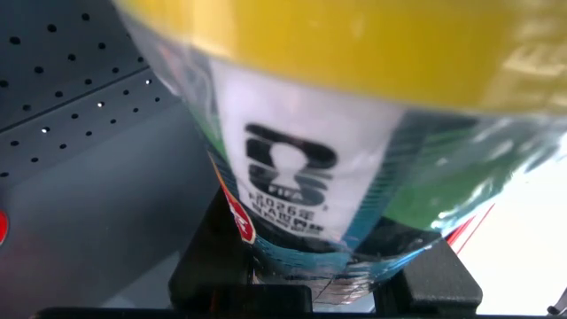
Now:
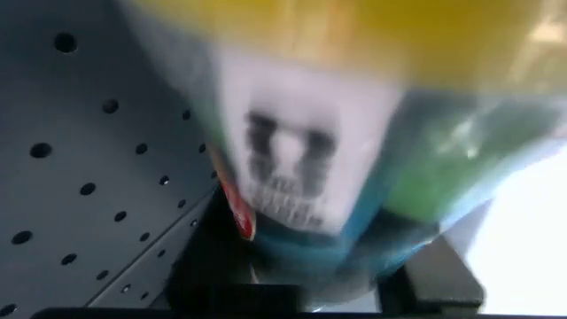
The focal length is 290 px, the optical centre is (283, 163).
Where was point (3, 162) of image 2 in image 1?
out of view
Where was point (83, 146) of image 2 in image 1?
out of view
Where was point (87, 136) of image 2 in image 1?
out of view
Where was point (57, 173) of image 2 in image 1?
out of view
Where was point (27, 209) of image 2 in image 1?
out of view
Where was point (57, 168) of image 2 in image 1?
out of view
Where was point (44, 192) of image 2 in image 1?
out of view
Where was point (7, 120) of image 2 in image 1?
out of view
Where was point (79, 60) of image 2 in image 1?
out of view
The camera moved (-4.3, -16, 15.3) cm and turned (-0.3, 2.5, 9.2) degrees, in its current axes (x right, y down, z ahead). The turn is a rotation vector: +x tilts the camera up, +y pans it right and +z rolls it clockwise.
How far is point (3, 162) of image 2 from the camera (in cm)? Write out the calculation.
Same point in image 1: out of view, so can't triangulate
Depth: about 8.2 cm
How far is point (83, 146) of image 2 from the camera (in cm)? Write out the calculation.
Same point in image 1: out of view, so can't triangulate
Depth: about 9.8 cm
